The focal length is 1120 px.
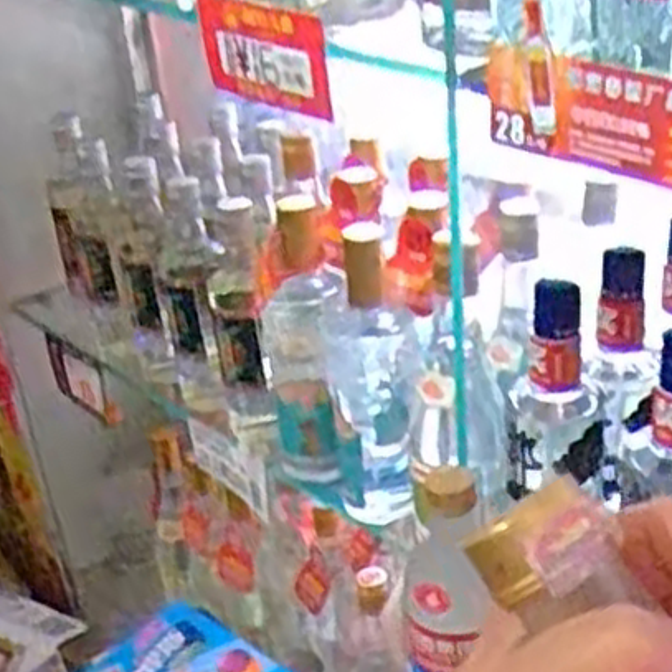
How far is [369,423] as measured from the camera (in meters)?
0.886

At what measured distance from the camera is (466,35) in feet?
2.222

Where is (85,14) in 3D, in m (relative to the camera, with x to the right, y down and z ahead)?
(-0.243, -0.316, 1.195)

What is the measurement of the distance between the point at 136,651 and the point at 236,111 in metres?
0.545

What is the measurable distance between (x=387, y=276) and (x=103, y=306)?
0.383 meters

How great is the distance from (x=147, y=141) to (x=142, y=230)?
0.473ft

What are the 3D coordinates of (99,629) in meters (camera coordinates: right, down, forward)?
(-0.276, 0.349, 1.356)

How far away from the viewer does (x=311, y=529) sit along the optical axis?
1.241 meters

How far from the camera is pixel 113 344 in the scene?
1.175 m

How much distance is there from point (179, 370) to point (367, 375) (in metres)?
0.274

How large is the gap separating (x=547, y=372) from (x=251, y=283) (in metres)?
0.313

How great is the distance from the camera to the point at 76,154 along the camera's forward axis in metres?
1.133

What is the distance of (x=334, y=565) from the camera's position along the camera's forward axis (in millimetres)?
1180

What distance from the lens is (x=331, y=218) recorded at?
932mm

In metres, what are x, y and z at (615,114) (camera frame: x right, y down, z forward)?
(0.147, -0.117, 0.589)

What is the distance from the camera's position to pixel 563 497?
0.812 ft

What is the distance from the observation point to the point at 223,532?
1.262m
